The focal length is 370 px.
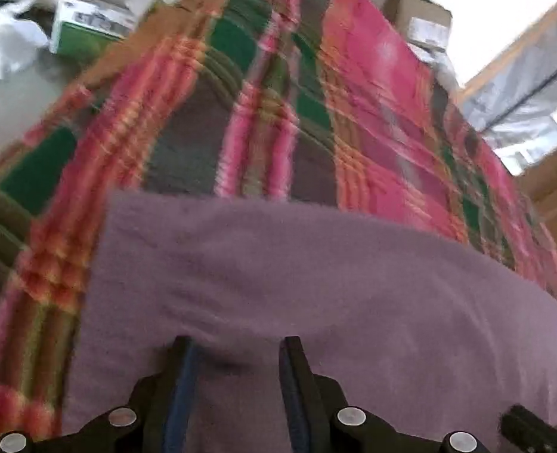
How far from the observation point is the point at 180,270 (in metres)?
0.130

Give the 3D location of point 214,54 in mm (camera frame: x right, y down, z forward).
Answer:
(-35, -101, 196)

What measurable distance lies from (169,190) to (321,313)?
87mm

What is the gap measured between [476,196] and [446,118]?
114 millimetres

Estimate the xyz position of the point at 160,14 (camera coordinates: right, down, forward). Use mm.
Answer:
(-85, -163, 236)

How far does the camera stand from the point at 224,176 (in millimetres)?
179

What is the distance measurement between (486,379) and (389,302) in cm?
12.3

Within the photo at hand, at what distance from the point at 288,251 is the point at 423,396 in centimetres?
11.0

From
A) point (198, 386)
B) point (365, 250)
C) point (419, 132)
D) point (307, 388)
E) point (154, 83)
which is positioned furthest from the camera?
point (419, 132)

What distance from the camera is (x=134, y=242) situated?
4.87 inches

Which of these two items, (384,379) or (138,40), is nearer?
(384,379)

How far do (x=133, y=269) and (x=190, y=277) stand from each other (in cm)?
2.2

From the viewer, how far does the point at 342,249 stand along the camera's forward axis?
18.6 cm

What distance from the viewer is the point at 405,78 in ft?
1.288

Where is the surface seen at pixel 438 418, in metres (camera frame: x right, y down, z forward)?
(0.094, 0.106, 0.176)

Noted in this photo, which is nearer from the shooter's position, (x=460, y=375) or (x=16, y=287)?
(x=16, y=287)

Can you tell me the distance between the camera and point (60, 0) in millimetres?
259

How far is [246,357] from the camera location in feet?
0.434

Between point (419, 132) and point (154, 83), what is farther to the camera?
point (419, 132)

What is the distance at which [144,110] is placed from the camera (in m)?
0.152

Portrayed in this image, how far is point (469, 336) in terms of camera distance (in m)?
0.226

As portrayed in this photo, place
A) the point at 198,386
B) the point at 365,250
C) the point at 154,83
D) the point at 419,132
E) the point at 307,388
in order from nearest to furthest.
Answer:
the point at 307,388
the point at 198,386
the point at 154,83
the point at 365,250
the point at 419,132

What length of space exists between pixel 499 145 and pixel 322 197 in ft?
6.483
